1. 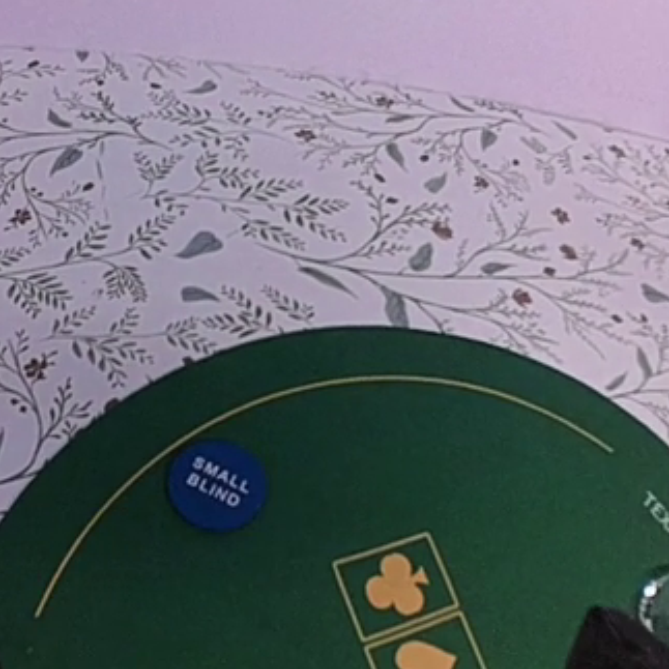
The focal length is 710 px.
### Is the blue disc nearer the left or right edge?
Left.

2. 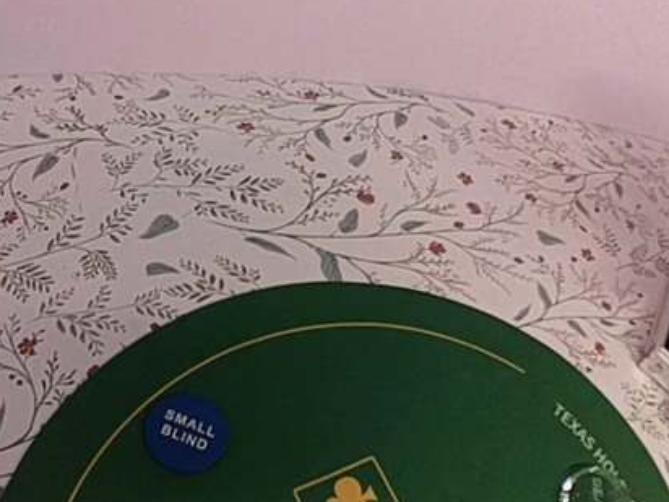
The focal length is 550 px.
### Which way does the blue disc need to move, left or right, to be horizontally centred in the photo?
Right.

